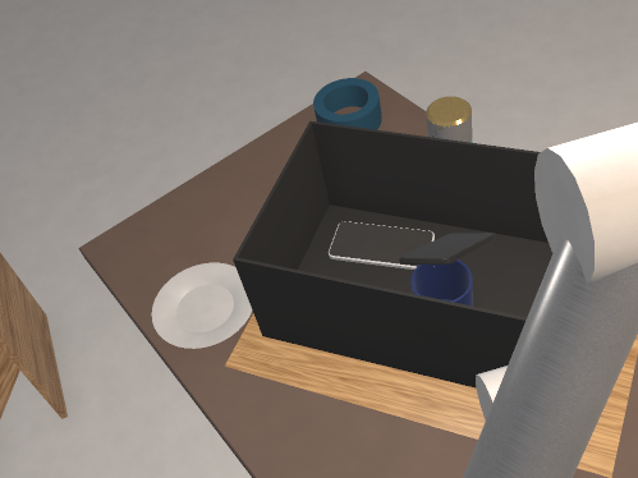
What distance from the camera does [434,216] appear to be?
3.865 feet

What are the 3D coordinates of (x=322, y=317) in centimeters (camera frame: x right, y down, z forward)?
(0.5, 10.0, 100.7)

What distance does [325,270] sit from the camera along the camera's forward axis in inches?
45.77

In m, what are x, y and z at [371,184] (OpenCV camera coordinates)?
(0.077, -0.080, 1.176)

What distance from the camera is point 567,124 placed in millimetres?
2163

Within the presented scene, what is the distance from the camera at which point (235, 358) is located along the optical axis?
1.089m

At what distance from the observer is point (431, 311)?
2.972 feet

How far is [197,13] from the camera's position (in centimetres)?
282.7

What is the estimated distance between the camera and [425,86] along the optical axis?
2366mm

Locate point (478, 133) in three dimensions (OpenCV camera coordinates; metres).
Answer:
(0.439, -0.289, 2.197)

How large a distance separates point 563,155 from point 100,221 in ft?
6.398

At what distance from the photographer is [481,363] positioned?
3.120 feet

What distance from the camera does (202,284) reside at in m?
1.181
